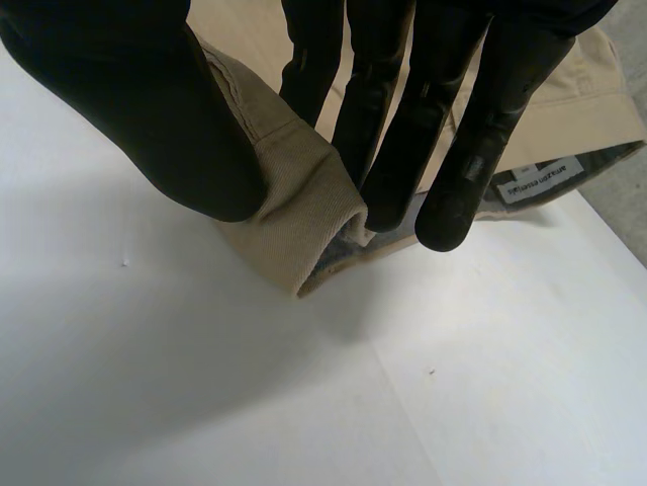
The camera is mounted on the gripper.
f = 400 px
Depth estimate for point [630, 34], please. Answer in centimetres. 51.5
